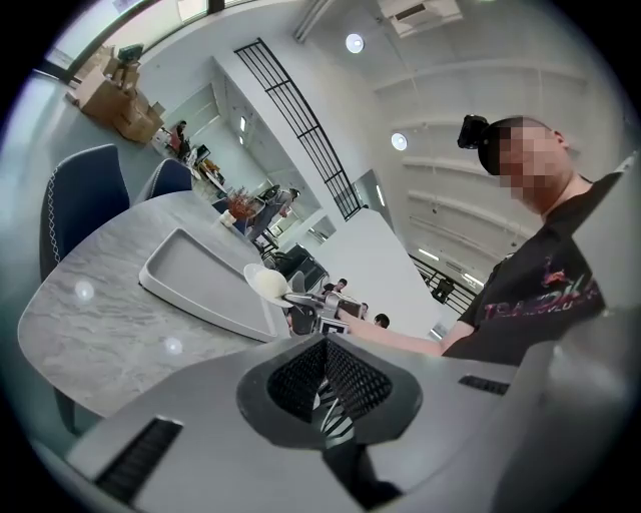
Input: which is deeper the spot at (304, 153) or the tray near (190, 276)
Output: the spot at (304, 153)
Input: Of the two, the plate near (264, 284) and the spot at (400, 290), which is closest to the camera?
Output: the plate near (264, 284)
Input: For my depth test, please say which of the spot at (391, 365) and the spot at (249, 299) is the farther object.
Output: the spot at (249, 299)
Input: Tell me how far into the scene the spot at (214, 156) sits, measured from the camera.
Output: approx. 4.16 m
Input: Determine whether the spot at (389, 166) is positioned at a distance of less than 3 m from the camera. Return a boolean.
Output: false
